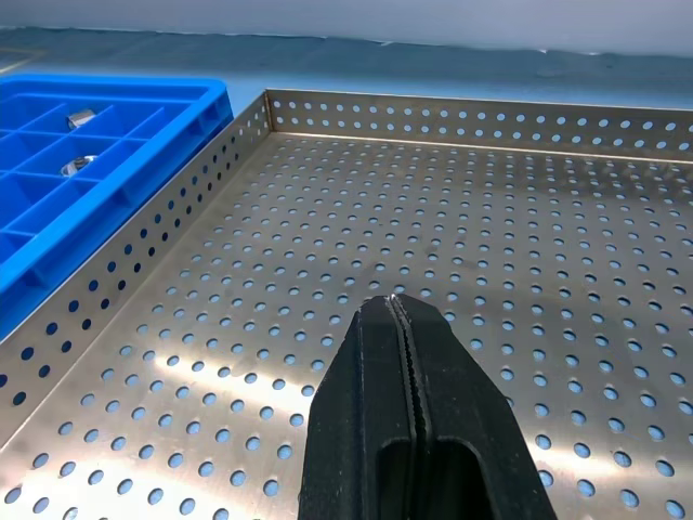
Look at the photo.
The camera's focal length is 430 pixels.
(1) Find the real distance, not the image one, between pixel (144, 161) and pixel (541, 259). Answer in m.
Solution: Best guess: 0.272m.
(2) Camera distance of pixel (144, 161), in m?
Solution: I'd estimate 0.289m.
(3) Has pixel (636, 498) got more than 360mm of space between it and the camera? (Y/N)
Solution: N.
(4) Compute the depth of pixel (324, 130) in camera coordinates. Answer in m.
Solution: Maybe 0.425m.
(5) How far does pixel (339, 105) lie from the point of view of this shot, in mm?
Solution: Approximately 406mm.
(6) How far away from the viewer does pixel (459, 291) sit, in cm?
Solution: About 26.2cm from the camera.
